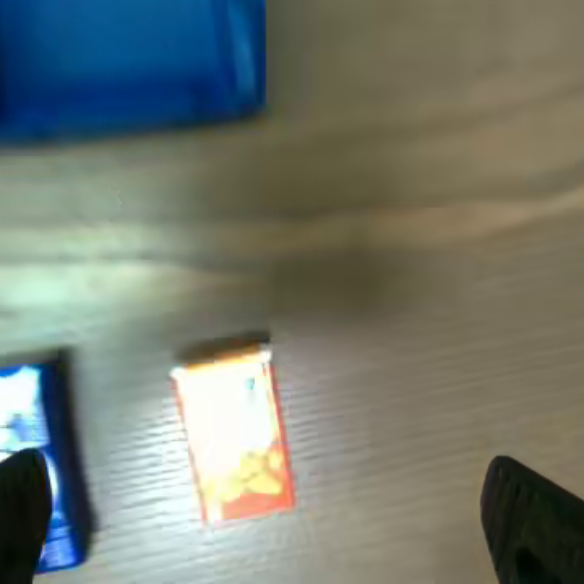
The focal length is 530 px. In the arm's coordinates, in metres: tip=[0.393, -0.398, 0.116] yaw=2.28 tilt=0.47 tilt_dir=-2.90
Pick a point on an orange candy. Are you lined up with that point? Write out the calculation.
Orange candy: at (231, 437)
Where the gripper would land: (211, 374)
Error right in the image: about 0.007 m
Error up in the image: about -0.024 m
Image right, in the arm's axes = (cos(yaw), sin(yaw)) = (cos(2.28), sin(2.28)) = (-0.651, 0.759)
Image up, in the arm's axes = (-sin(yaw), cos(yaw)) = (-0.759, -0.651)
Move = error right * image right + error up * image up = 0.007 * (-0.651, 0.759) + (-0.024) * (-0.759, -0.651) = (0.014, 0.021) m
New position = tip + move = (0.393, -0.398) + (0.014, 0.021) = (0.407, -0.377) m
Length of the move = sqrt(0.014^2 + 0.021^2) = 0.025 m
Lined up (within 0.02 m)? 0.025 >= 0.02, so no
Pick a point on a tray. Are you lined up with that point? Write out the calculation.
Tray: at (7, 65)
Where the gripper would land: (211, 374)
Error right in the image: about -0.076 m
Error up in the image: about 0.116 m
Image right, in the arm's axes = (cos(yaw), sin(yaw)) = (cos(2.28), sin(2.28)) = (-0.651, 0.759)
Image up, in the arm's axes = (-sin(yaw), cos(yaw)) = (-0.759, -0.651)
Move = error right * image right + error up * image up = -0.076 * (-0.651, 0.759) + 0.116 * (-0.759, -0.651) = (-0.039, -0.133) m
New position = tip + move = (0.393, -0.398) + (-0.039, -0.133) = (0.354, -0.531) m
Length of the move = sqrt((-0.039)^2 + (-0.133)^2) = 0.139 m
Lined up (within 0.02 m)? 0.139 >= 0.02, so no
